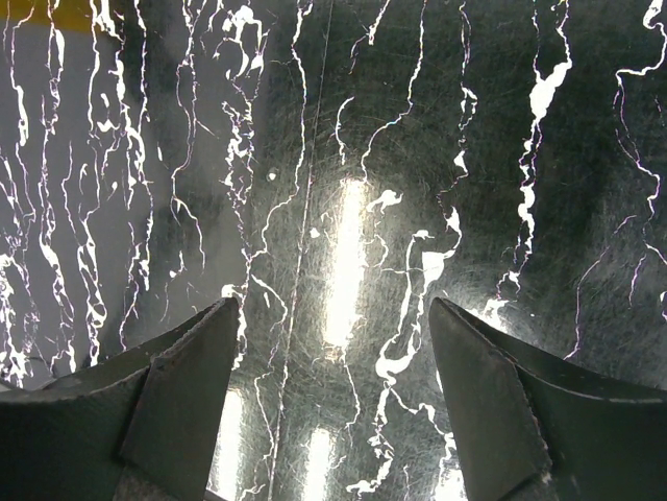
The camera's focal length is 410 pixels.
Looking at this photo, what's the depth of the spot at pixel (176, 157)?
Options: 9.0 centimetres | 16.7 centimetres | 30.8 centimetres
30.8 centimetres
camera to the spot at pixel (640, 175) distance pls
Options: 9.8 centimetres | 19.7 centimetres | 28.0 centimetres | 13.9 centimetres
19.7 centimetres
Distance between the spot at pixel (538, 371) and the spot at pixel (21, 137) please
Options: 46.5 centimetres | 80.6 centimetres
46.5 centimetres
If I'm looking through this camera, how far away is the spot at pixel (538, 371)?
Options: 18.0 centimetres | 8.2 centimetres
8.2 centimetres
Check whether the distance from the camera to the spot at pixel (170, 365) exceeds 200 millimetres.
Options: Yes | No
No
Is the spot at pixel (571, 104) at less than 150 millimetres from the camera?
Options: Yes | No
No
